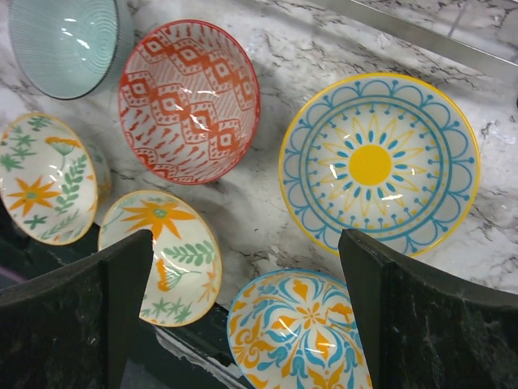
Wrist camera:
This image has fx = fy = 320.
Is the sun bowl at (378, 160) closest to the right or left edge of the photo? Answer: right
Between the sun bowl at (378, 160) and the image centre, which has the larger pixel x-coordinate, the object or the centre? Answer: the object
